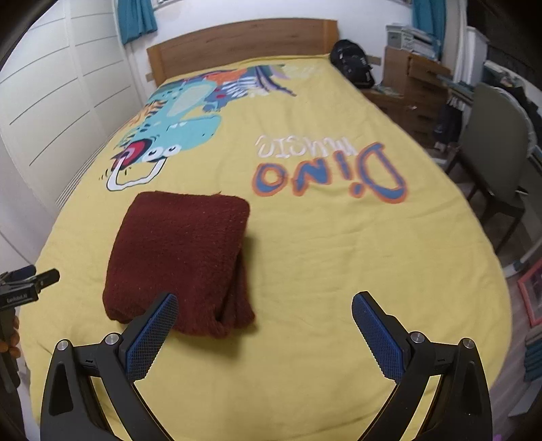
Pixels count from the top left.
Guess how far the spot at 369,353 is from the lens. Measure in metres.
0.222 metres.
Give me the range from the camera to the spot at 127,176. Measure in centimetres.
54.0 centimetres.
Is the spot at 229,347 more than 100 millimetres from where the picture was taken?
Yes.
